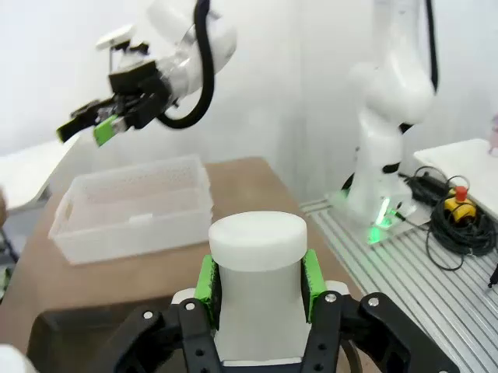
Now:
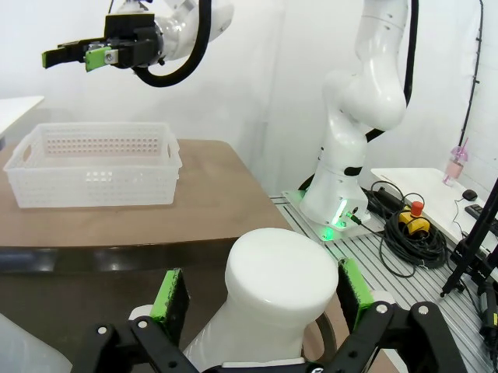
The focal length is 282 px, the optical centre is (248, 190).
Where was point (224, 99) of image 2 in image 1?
[257, 103]
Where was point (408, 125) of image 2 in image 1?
[445, 96]
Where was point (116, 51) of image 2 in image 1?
[122, 119]
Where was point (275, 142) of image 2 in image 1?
[316, 136]
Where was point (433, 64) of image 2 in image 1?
[458, 28]
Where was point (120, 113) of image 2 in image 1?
[157, 137]
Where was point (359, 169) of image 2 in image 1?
[397, 164]
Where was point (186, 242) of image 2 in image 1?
hidden
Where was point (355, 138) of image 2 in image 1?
[388, 134]
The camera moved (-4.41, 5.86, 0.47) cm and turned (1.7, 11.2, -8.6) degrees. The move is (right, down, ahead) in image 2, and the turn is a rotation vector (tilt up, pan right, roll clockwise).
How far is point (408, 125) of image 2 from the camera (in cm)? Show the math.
Same point in image 1: (445, 96)
Lens distortion: too large to triangulate
Depth ≈ 181.4 cm
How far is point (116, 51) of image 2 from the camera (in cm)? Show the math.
Same point in image 1: (122, 119)
Lens distortion: too large to triangulate
Depth ≈ 27.9 cm
